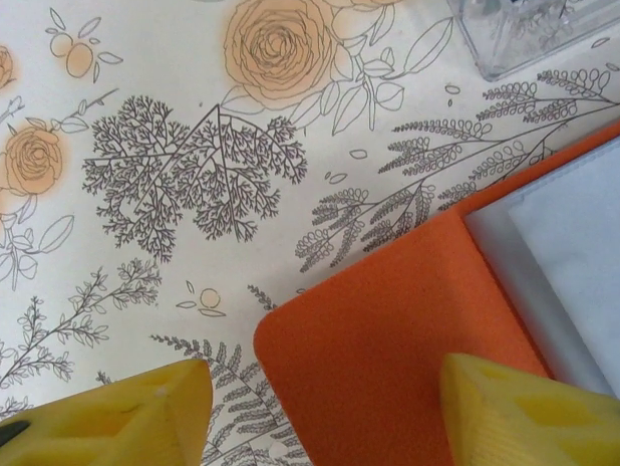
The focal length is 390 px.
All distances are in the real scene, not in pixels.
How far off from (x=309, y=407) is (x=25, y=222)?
13.5 centimetres

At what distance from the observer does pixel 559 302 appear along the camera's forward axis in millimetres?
101

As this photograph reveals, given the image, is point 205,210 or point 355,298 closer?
point 355,298

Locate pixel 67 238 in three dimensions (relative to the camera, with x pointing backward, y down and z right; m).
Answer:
(-0.152, 0.002, -0.094)

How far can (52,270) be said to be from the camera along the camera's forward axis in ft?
0.504

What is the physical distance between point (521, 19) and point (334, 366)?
4.49 inches

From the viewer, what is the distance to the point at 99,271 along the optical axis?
0.489ft

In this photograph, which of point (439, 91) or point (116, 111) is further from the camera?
point (116, 111)

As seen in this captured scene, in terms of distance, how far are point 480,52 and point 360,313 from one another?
0.087 metres

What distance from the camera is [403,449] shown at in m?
0.098

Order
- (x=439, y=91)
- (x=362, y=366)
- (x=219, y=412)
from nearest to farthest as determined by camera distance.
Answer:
(x=362, y=366)
(x=439, y=91)
(x=219, y=412)

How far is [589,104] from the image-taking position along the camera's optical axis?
112mm

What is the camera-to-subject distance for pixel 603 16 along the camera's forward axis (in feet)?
0.361

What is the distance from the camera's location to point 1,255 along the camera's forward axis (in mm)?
159

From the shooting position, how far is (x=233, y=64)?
13.5 centimetres

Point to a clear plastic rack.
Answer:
(535, 36)

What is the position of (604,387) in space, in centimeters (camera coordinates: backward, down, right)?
(-10.3, 4.2, 8.0)

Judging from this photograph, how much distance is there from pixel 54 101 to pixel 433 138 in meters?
0.142
